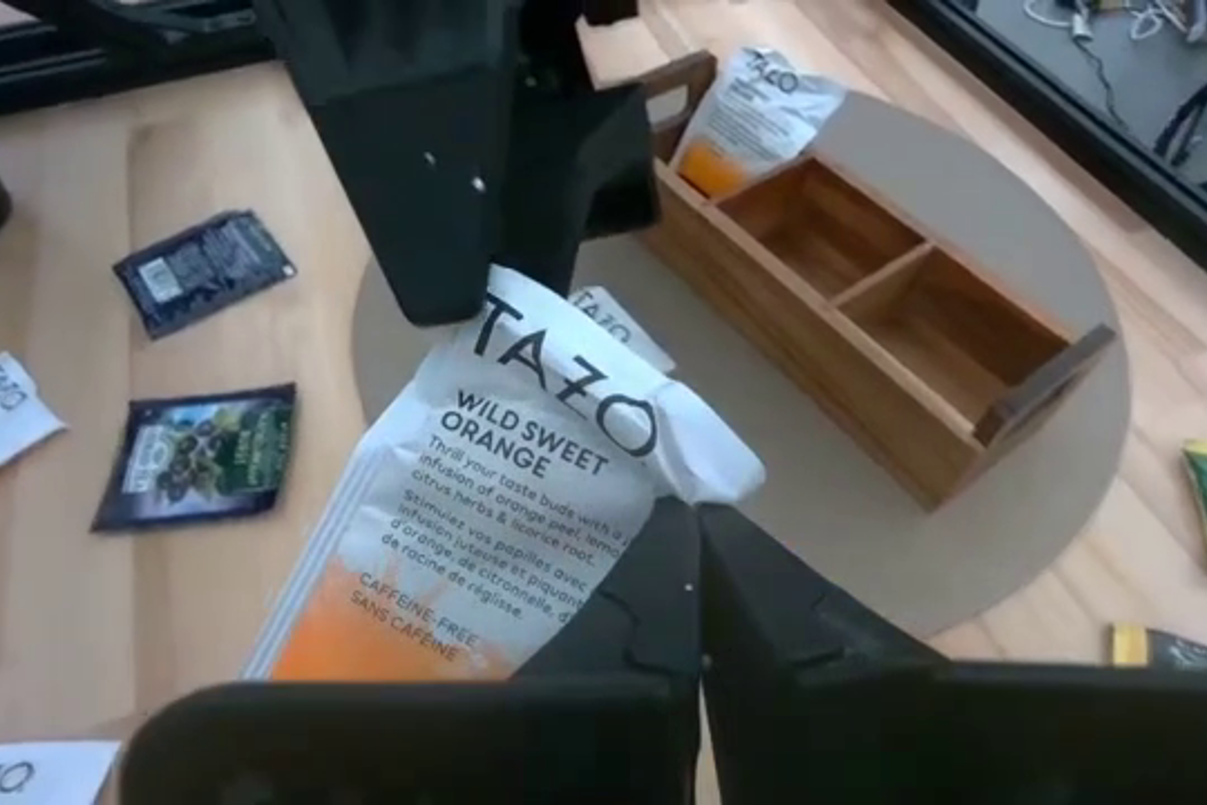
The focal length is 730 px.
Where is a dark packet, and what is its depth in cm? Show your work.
Pixel: (200, 468)
Endpoints: (115, 467), (288, 448)
Span in pixels = √((288 − 115)² + (467 − 448)²) = 174 px
Real span ≈ 7.4 cm
Distance from the camera = focal length × real span / span in pixels = 730 × 7.4 / 174 = 31.0 cm
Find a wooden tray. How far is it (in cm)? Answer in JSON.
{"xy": [930, 361], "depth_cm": 33.3}
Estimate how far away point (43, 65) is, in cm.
45.7
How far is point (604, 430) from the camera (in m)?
0.110
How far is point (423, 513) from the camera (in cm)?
11.3
